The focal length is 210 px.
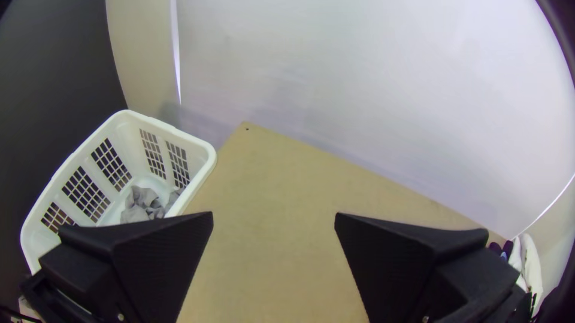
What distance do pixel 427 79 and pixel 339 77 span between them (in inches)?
9.18

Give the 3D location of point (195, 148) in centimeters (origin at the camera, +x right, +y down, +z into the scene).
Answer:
(-18.4, -4.0, 46.5)

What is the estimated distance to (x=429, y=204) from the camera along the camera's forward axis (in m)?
0.45

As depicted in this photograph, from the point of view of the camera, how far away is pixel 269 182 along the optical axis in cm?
43.3

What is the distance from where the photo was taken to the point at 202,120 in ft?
2.64

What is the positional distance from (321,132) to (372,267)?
57.2 cm

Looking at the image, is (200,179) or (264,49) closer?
(200,179)

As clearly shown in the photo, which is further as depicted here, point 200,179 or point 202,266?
point 200,179

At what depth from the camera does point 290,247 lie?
0.35 m

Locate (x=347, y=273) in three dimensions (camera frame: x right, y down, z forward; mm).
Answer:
(136, 199, 325)

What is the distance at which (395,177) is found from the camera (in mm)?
597

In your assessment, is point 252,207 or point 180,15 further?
point 180,15

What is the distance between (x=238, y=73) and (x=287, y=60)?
16.9 centimetres

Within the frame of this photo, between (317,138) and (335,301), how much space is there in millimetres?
472

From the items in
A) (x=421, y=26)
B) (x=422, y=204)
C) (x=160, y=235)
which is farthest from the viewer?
(x=422, y=204)

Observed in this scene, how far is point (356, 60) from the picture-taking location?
16.56 inches

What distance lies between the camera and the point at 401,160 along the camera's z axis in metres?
0.55

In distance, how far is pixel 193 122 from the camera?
0.84 metres

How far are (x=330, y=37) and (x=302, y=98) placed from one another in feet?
0.64

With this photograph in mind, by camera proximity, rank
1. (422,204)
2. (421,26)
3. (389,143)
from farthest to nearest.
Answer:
(389,143) → (422,204) → (421,26)

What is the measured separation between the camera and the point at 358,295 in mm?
297

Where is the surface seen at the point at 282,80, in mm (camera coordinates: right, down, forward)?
(26, -238, 544)

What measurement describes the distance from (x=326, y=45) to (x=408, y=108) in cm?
26.6
